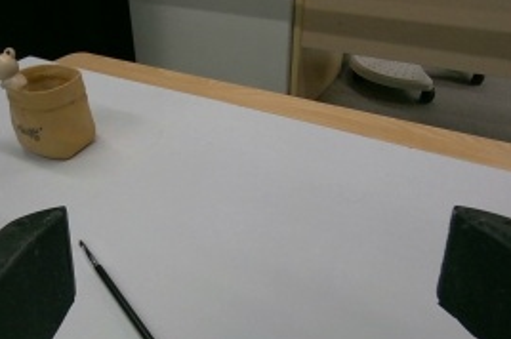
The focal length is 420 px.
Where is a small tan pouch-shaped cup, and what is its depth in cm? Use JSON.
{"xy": [52, 117], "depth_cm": 40.2}
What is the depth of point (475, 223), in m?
0.086
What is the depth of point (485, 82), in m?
1.933
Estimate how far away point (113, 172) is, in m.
0.410
